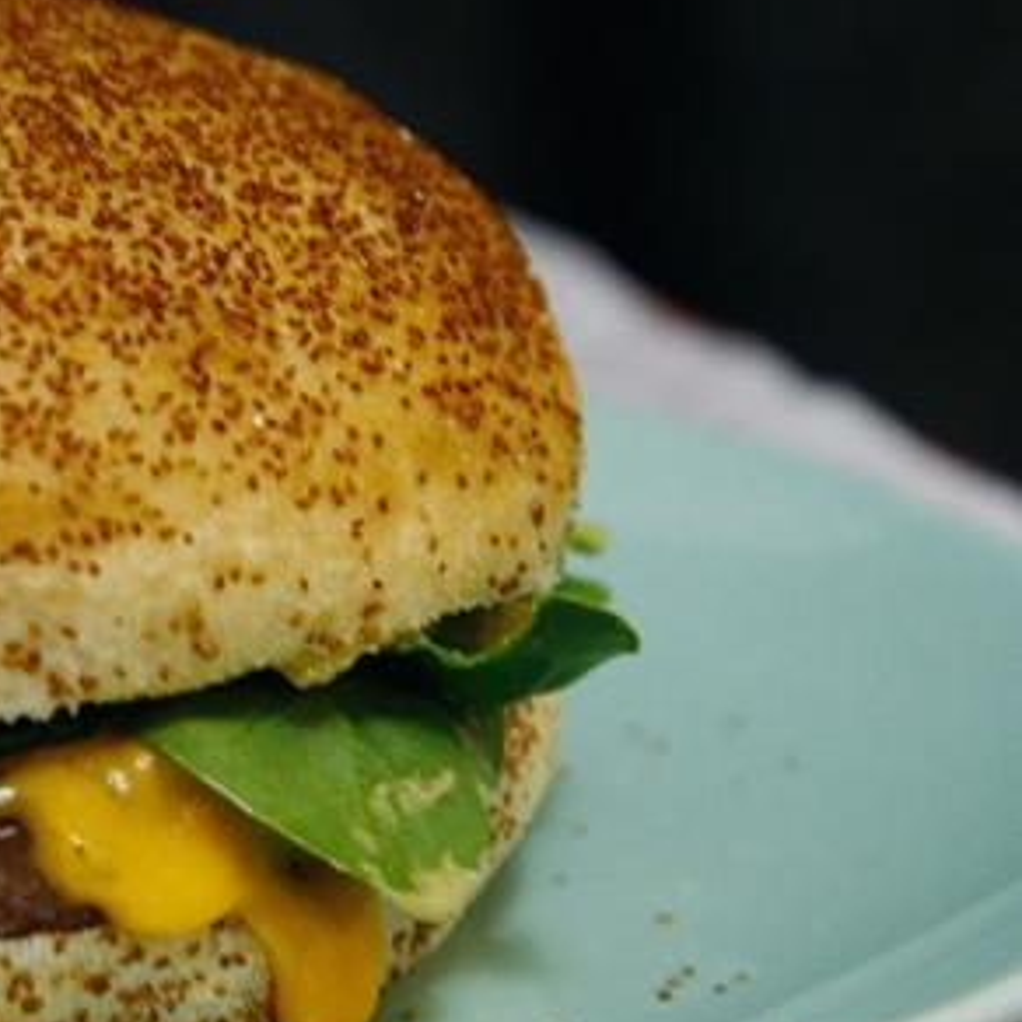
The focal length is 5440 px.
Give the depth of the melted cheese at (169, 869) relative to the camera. Approx. 455 millimetres.
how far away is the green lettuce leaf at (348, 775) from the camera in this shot Approx. 460 millimetres.
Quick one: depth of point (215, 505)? Approx. 454 millimetres.
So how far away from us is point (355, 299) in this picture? Approx. 475 millimetres.
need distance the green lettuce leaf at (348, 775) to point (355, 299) Approx. 44 millimetres.
